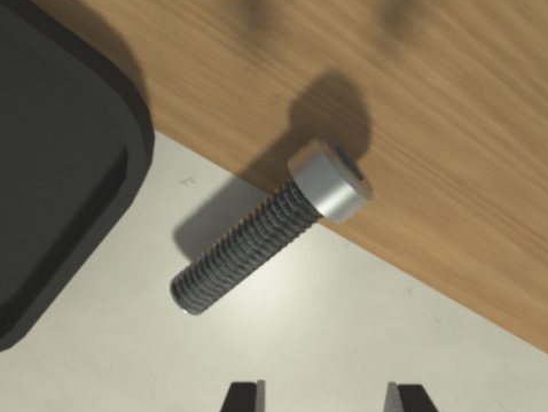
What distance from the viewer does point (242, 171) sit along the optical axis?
6.20 inches

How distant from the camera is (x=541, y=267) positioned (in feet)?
0.587

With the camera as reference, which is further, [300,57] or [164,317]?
[164,317]

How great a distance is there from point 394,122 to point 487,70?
0.029 meters

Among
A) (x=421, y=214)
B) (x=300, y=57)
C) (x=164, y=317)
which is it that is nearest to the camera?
(x=300, y=57)

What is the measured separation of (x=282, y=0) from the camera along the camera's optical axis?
0.432 ft

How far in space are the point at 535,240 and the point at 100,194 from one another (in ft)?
0.487

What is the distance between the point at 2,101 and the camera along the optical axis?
0.465ft

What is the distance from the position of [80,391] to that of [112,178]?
0.108m

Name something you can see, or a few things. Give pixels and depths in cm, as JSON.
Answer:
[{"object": "bolt", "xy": [276, 223], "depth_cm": 14.5}]

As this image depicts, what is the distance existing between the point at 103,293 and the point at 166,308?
0.024 metres

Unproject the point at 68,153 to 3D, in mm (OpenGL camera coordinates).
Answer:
(-62, 16, -150)

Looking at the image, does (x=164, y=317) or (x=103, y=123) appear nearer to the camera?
(x=103, y=123)

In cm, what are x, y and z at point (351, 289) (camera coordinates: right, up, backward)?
(2.9, -3.1, -18.4)

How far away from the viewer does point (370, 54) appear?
0.457 feet

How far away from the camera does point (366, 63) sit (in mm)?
141

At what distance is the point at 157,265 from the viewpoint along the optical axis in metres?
0.177

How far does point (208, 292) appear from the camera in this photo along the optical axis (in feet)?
0.518
